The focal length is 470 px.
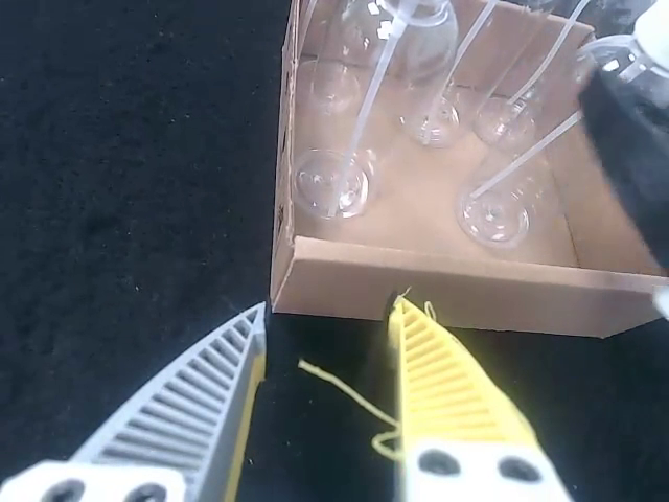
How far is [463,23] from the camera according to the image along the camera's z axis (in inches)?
8.91

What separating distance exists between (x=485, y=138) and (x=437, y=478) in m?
0.21

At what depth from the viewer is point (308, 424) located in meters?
0.17

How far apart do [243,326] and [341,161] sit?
0.391 feet

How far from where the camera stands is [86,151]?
7.90 inches

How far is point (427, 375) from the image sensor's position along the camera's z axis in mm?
102

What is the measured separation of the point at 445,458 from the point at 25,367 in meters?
0.14

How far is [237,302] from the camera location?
18.2cm

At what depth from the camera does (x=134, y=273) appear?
0.587 feet

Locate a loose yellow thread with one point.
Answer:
[353, 394]

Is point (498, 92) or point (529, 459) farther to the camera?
point (498, 92)

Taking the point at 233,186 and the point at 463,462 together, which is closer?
the point at 463,462

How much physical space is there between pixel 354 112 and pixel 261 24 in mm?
80

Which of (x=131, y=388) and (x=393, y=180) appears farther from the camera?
(x=393, y=180)

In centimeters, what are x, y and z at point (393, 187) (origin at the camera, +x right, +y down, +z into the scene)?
(3.3, -2.7, 22.2)

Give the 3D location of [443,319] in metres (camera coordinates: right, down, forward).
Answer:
(0.044, 0.027, 0.172)

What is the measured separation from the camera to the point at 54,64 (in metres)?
0.22

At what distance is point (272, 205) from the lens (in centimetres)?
20.7
